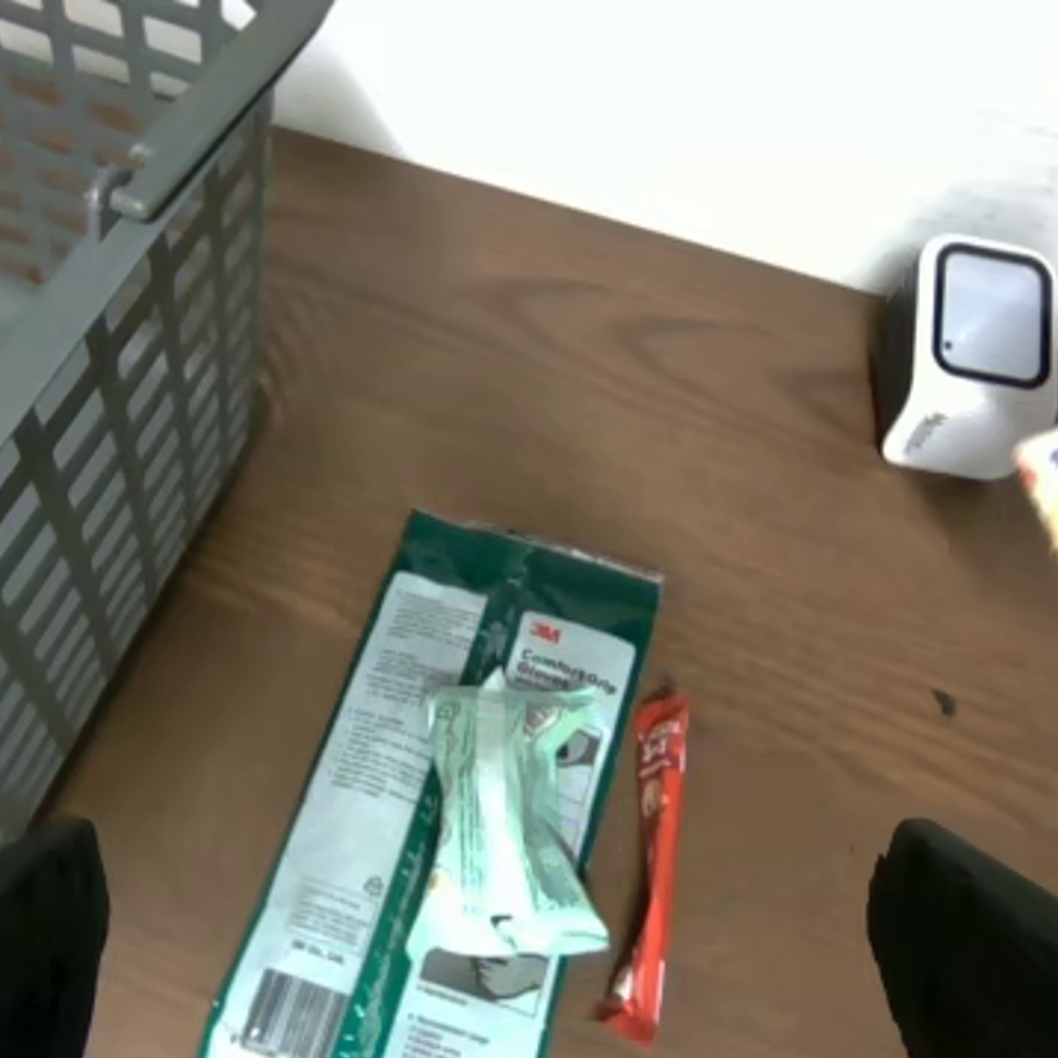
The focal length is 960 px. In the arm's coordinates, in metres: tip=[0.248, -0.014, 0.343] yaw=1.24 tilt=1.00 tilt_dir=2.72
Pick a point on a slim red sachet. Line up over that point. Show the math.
Slim red sachet: pixel (630, 1009)
Where the gripper would land: (345, 1048)
Offset right in the image ≈ 0.117 m
Offset up in the image ≈ 0.016 m
Image right, in the arm's axes = (cos(yaw), sin(yaw)) = (cos(1.24), sin(1.24)) = (0.325, 0.946)
Image up, in the arm's axes = (-sin(yaw), cos(yaw)) = (-0.946, 0.325)
Move = offset right × image right + offset up × image up = 0.117 × (0.325, 0.946) + 0.016 × (-0.946, 0.325) = (0.023, 0.116) m
New position = tip + move = (0.248, -0.014) + (0.023, 0.116) = (0.271, 0.102) m
Length of the move = √(0.023² + 0.116²) = 0.118 m
Lined up already (within 0.02 m)? 0.118 ≥ 0.02, so no
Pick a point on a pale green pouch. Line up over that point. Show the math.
Pale green pouch: pixel (506, 899)
Where the gripper would land: (345, 1048)
Offset right in the image ≈ 0.059 m
Offset up in the image ≈ 0.053 m
Image right, in the arm's axes = (cos(yaw), sin(yaw)) = (cos(1.24), sin(1.24)) = (0.325, 0.946)
Image up, in the arm's axes = (-sin(yaw), cos(yaw)) = (-0.946, 0.325)
Move = offset right × image right + offset up × image up = 0.059 × (0.325, 0.946) + 0.053 × (-0.946, 0.325) = (-0.031, 0.073) m
New position = tip + move = (0.248, -0.014) + (-0.031, 0.073) = (0.217, 0.059) m
Length of the move = √((-0.031)² + 0.073²) = 0.079 m
Lined up already (within 0.02 m)? 0.079 ≥ 0.02, so no
